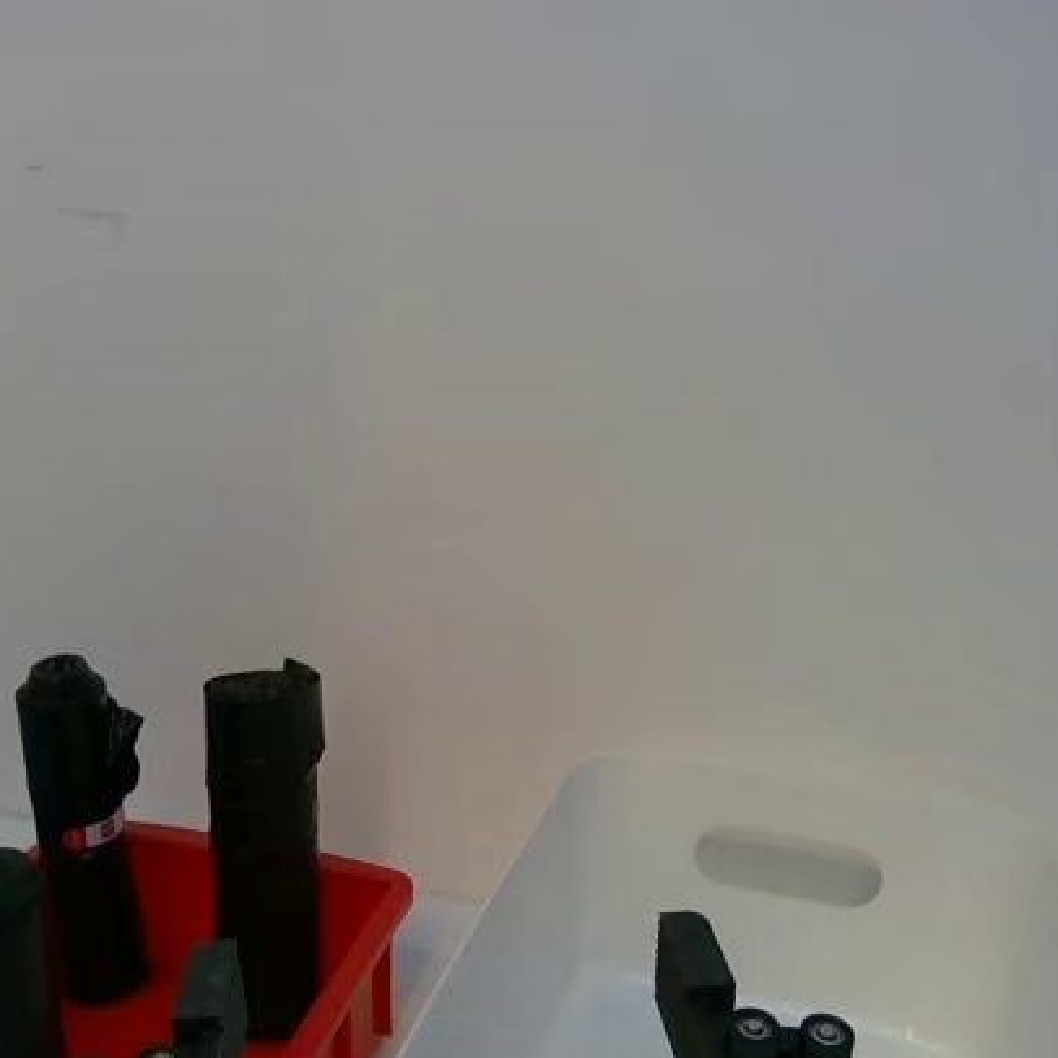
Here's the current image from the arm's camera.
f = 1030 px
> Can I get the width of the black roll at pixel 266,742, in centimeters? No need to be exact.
4 cm
